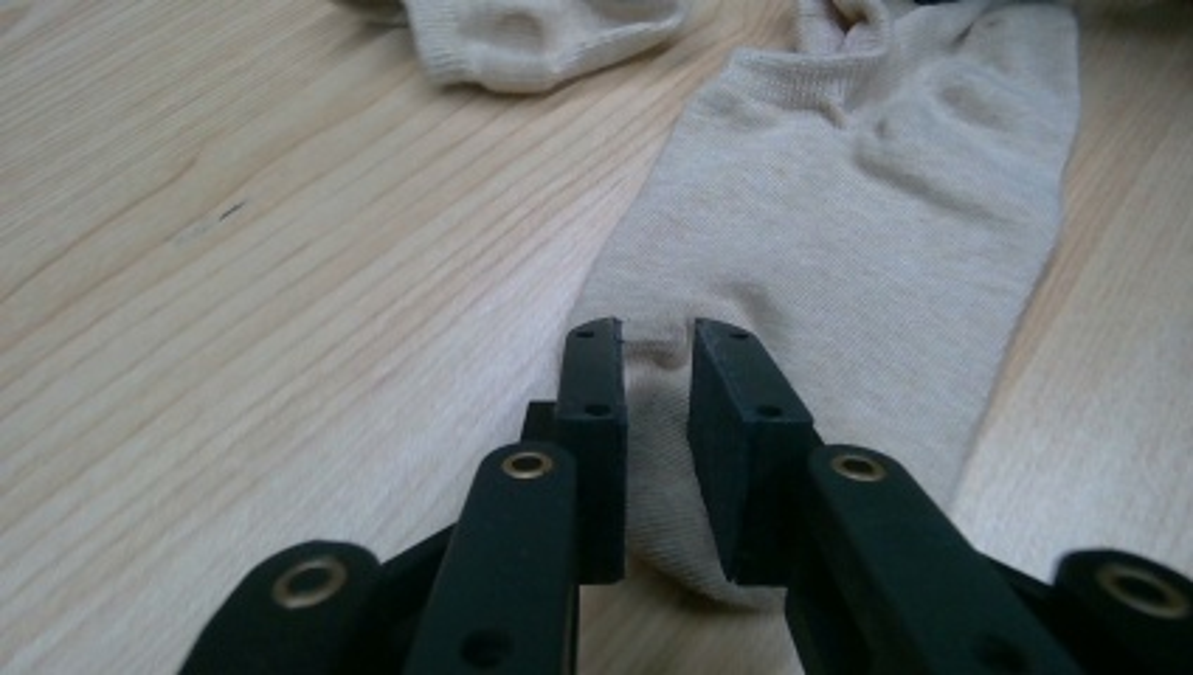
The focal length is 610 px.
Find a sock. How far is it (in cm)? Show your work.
Position in the image: (842, 220)
Opposite edges: (636, 201), (1002, 348)
Span in the image = sqrt((1002 - 636)**2 + (348 - 201)**2) = 394 px
Actual span ~ 7.3 cm
Depth = focal length * actual span / span in the image = 610 * 7.3 / 394 = 11.3 cm
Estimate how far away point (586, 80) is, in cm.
15.9
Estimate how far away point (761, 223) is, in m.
0.120
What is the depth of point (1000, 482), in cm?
10.6
